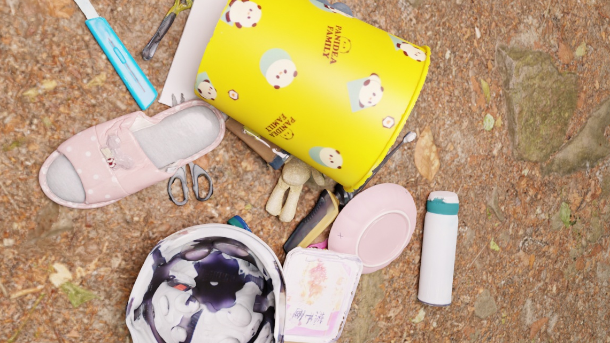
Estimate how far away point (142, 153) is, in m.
0.683
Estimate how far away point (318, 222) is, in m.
0.836
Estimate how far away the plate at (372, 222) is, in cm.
89.2
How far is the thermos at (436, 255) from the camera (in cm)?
98.4
